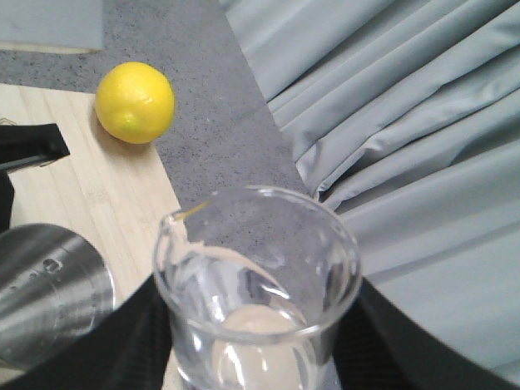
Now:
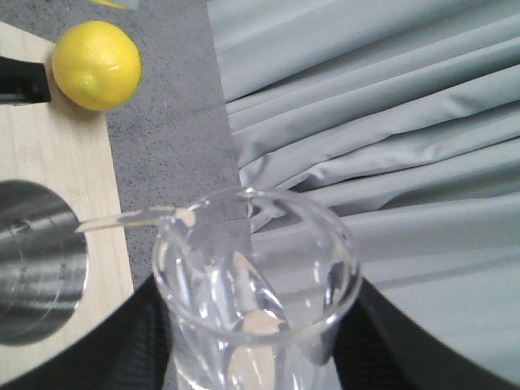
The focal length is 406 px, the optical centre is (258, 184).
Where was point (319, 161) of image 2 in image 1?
[373, 133]
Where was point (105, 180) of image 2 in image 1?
[168, 203]
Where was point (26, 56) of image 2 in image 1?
[73, 112]
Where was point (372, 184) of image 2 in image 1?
[434, 141]
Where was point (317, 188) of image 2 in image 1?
[378, 160]
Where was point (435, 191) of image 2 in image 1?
[506, 131]
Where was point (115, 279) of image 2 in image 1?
hidden
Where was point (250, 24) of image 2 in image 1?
[270, 20]
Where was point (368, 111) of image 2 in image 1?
[412, 68]
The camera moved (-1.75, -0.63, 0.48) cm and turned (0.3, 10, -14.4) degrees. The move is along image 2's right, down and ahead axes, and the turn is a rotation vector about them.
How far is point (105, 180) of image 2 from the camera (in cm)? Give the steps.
In image 1: (168, 203)
Lens distortion: small
Without the rotation = (168, 203) rotated by (-0.3, -10, 14.4) degrees = (88, 173)
Disparity in x = 88 - 105 = -17 px
Pixels from centre = 88 - 258 = -170 px
Depth = (focal length * move right - pixels from centre * move ahead) / disparity = (406 * (-1.75) - (-170) * 0.48) / (-17) = (-710.5 - (-81.6)) / (-17) = -628.9 / (-17) = 37.0 cm
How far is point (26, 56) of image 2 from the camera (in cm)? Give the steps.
In image 1: (73, 112)
Lens distortion: small
Without the rotation = (73, 112) rotated by (-0.3, -10, 14.4) degrees = (7, 50)
Disparity in x = 7 - 26 = -19 px
Pixels from centre = 7 - 258 = -251 px
Depth = (focal length * move right - pixels from centre * move ahead) / disparity = (406 * (-1.75) - (-251) * 0.48) / (-19) = (-710.5 - (-120.48)) / (-19) = -590.02 / (-19) = 31.1 cm
